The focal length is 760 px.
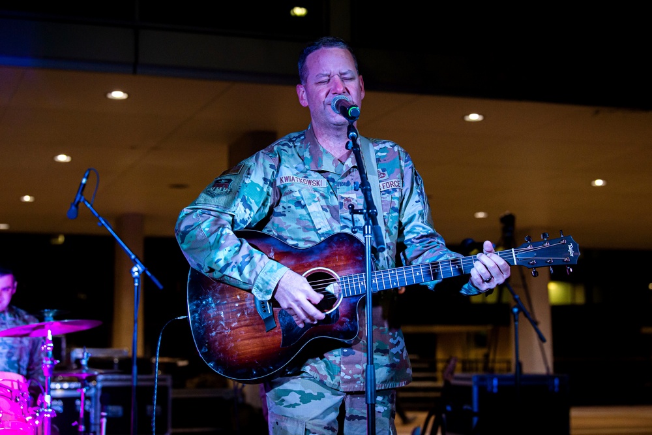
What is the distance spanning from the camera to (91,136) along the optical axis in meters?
8.72

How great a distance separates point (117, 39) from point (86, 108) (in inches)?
50.2

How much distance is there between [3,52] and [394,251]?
16.0ft

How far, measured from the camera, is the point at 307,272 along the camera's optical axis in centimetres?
256

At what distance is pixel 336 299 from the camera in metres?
2.53

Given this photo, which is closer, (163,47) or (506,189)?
(163,47)

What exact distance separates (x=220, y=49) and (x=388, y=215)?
14.8ft

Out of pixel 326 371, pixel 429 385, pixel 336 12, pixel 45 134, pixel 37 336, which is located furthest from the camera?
pixel 429 385

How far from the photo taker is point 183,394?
10438mm

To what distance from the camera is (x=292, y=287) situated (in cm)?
236

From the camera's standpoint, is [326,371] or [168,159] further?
[168,159]

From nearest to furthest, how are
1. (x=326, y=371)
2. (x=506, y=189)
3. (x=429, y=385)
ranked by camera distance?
(x=326, y=371) < (x=506, y=189) < (x=429, y=385)

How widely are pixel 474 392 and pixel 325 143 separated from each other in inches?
233

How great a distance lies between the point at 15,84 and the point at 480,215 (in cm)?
950

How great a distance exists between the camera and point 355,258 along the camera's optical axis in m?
2.57

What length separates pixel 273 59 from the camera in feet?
22.6

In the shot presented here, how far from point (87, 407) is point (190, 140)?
3.20m

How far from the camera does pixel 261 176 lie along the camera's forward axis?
2.69m

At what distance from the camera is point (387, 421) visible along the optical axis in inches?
97.7

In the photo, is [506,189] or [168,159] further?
[506,189]

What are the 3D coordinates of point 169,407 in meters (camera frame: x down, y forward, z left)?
(2.25, 8.99, 1.85)

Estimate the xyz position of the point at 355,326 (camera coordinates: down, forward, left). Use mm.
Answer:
(357, 2496, -95)

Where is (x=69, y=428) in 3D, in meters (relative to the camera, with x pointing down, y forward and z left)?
(2.17, 7.83, 2.65)
